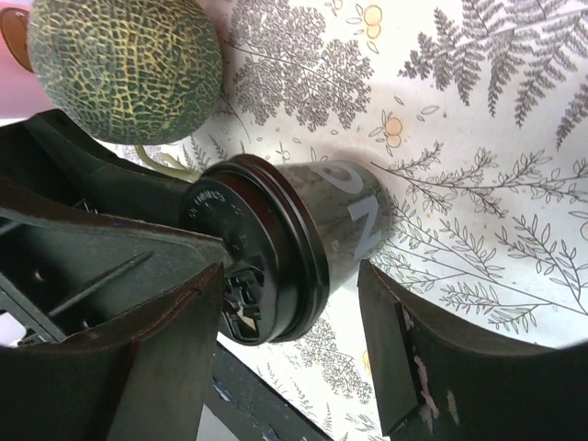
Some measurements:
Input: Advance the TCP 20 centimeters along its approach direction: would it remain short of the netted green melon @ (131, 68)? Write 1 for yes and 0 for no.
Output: 0
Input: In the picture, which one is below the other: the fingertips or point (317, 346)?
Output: Point (317, 346).
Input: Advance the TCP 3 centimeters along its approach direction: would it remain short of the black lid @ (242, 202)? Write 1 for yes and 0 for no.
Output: 0
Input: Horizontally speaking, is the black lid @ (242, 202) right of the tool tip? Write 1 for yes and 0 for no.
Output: 0
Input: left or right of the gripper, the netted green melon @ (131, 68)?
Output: Left.
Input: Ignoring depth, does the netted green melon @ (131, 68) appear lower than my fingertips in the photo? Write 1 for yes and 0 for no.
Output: 0.
